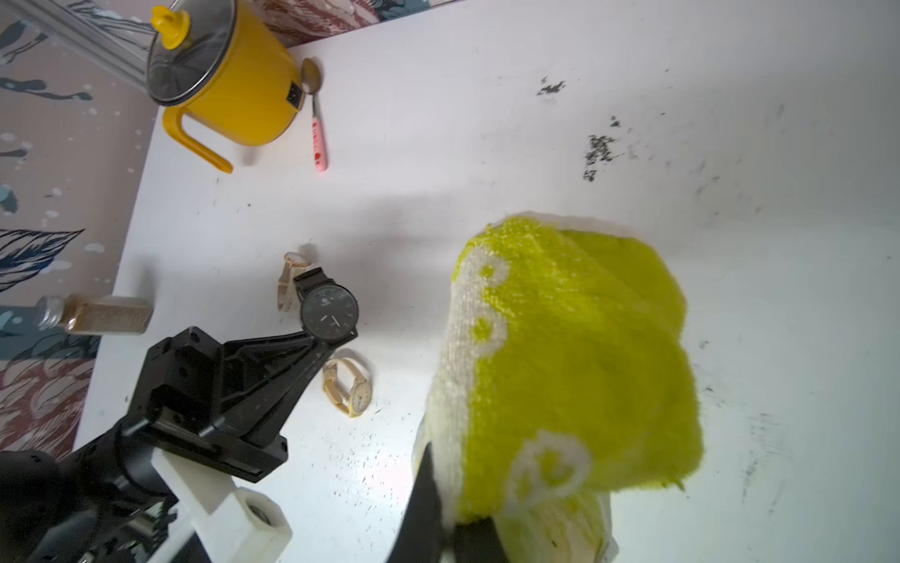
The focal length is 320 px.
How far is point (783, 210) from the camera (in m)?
0.264
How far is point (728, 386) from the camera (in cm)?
25.8
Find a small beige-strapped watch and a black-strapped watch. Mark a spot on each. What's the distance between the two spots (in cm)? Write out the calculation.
Small beige-strapped watch: at (351, 403), depth ≈ 34.4 cm
Black-strapped watch: at (329, 309), depth ≈ 22.4 cm
Gap in the image plane ≈ 10.9 cm
Depth gap = 34.4 − 22.4 = 12.0 cm
Distance = √(gap in the image plane² + depth gap²) = √(10.9² + 12.0²) = 16.2 cm
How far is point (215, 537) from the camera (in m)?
0.148
